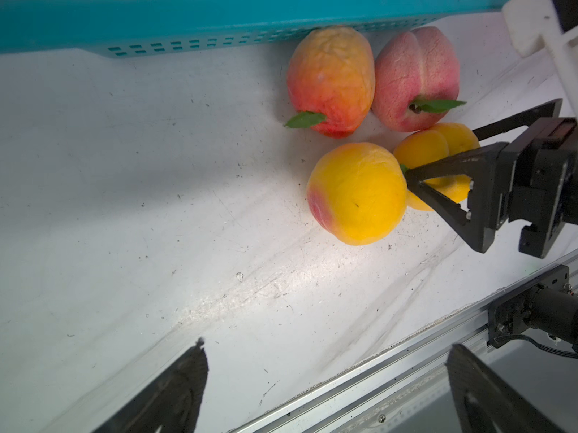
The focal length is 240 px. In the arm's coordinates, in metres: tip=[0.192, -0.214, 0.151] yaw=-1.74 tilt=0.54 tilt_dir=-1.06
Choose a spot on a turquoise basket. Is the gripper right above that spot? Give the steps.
Turquoise basket: at (118, 29)
Where the gripper would land: (255, 257)
Offset right in the picture ≈ -0.061 m
Offset up in the picture ≈ 0.111 m
Picture right, in the arm's axes = (cos(yaw), sin(yaw)) = (cos(-1.74), sin(-1.74)) = (-0.168, -0.986)
Picture up, in the arm's axes = (-sin(yaw), cos(yaw)) = (0.986, -0.168)
Move = offset right × picture right + offset up × picture up = -0.061 × (-0.168, -0.986) + 0.111 × (0.986, -0.168) = (0.120, 0.041) m
Target = tip + move = (0.192, -0.214) + (0.120, 0.041) = (0.312, -0.173) m
Distance to move = √(0.120² + 0.041²) = 0.127 m
Lined up (within 0.02 m)? 0.127 ≥ 0.02, so no
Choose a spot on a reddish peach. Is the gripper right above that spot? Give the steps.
Reddish peach: at (417, 64)
Where the gripper would land: (255, 257)
Offset right in the picture ≈ 0.110 m
Offset up in the picture ≈ 0.142 m
Picture right, in the arm's axes = (cos(yaw), sin(yaw)) = (cos(-1.74), sin(-1.74)) = (-0.168, -0.986)
Picture up, in the arm's axes = (-sin(yaw), cos(yaw)) = (0.986, -0.168)
Move = offset right × picture right + offset up × picture up = 0.110 × (-0.168, -0.986) + 0.142 × (0.986, -0.168) = (0.122, -0.132) m
Target = tip + move = (0.192, -0.214) + (0.122, -0.132) = (0.314, -0.346) m
Distance to move = √(0.122² + (-0.132)²) = 0.180 m
Lined up (within 0.02 m)? 0.180 ≥ 0.02, so no
